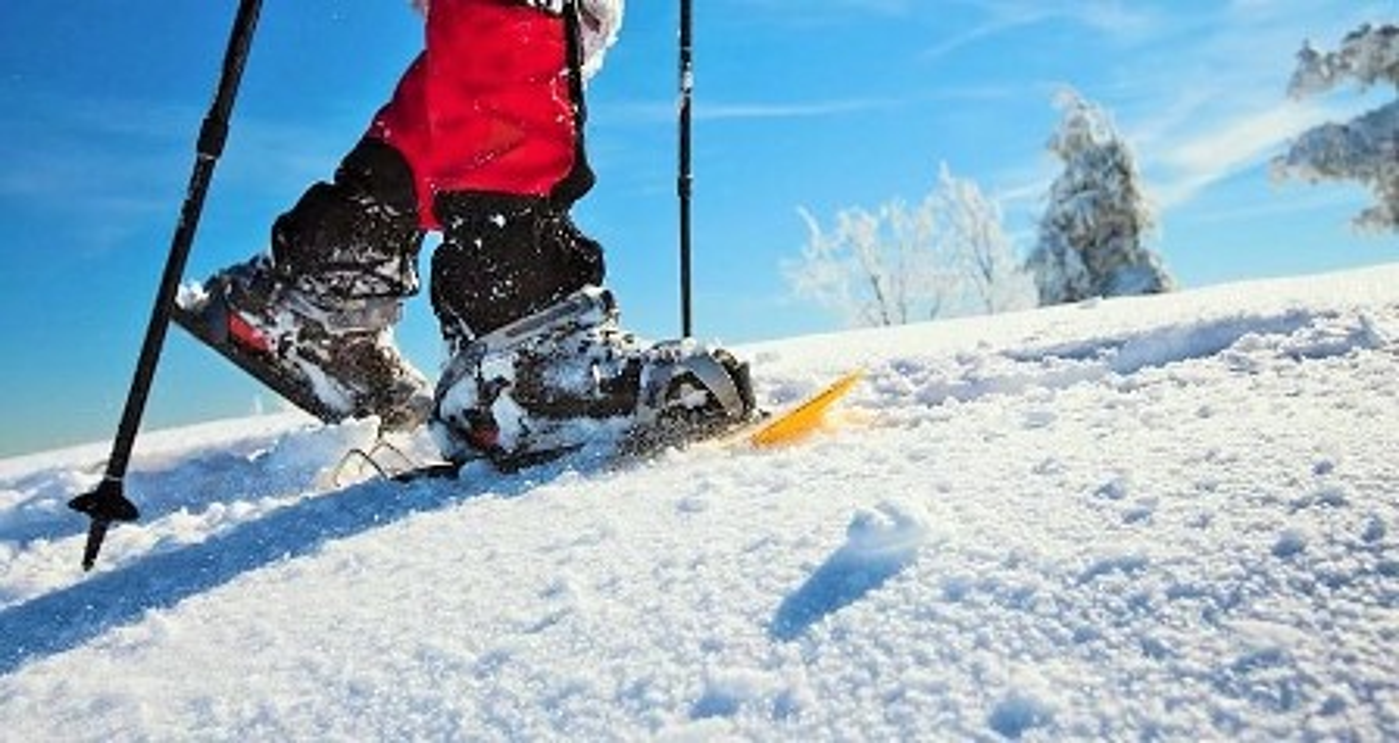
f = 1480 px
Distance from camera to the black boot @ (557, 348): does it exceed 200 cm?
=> No
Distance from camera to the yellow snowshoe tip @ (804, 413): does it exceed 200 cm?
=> No
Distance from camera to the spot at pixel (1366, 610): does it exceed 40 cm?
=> Yes
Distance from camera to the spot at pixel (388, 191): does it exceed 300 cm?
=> No
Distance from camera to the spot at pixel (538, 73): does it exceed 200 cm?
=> No
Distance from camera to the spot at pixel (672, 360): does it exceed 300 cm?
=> No
